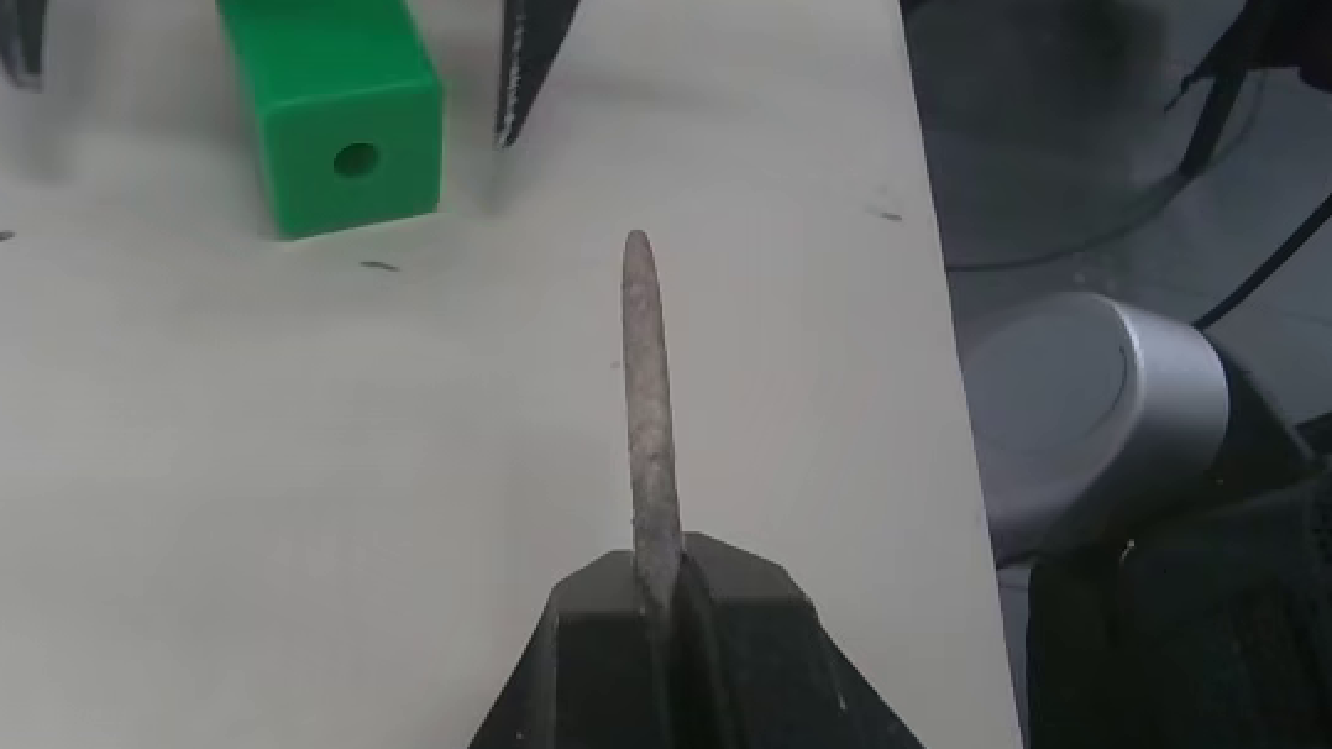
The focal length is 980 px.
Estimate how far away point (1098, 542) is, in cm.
31.6
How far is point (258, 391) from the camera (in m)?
0.15
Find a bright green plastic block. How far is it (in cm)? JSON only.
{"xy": [342, 87], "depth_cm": 14.3}
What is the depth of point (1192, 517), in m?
0.29
